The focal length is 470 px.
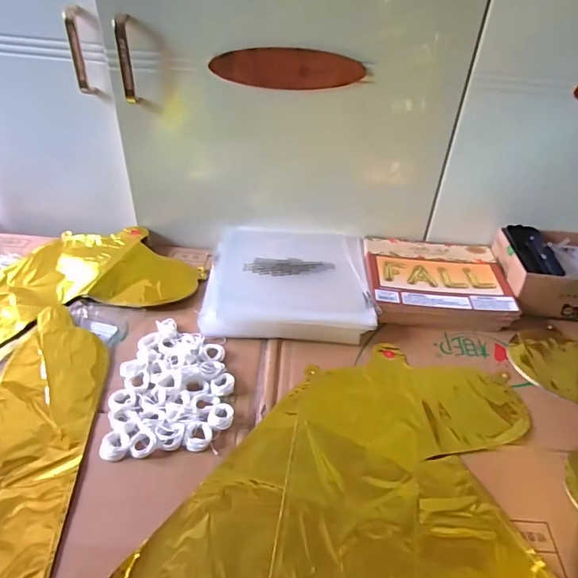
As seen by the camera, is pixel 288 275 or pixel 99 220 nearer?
pixel 288 275

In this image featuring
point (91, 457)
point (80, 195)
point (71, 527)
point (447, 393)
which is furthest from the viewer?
point (80, 195)

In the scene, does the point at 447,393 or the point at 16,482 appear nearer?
the point at 16,482

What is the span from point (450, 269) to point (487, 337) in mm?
117

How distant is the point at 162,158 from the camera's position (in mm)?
710

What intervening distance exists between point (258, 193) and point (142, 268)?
0.22 m

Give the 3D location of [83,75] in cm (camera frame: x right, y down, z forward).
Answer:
(-27.8, -29.0, 63.9)

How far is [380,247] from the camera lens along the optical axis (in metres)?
0.74

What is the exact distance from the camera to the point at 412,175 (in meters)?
1.05

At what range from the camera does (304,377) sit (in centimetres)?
56.3

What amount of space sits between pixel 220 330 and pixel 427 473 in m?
0.29

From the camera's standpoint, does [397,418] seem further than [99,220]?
No

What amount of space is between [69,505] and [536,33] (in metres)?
0.88

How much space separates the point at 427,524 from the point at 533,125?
53.3 centimetres

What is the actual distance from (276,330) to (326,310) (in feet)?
0.23

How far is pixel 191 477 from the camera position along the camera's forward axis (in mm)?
458

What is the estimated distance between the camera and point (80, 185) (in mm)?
873

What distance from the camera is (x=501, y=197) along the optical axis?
2.372 feet

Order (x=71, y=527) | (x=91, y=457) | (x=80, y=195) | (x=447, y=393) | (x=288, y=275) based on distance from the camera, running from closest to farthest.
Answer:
(x=71, y=527) → (x=91, y=457) → (x=447, y=393) → (x=288, y=275) → (x=80, y=195)

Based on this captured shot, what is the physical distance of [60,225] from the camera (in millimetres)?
876

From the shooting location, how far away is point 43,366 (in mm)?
545

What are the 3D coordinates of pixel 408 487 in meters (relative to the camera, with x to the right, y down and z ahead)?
(0.115, 0.192, 0.456)

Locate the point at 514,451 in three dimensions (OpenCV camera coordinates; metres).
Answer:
(0.240, 0.172, 0.501)
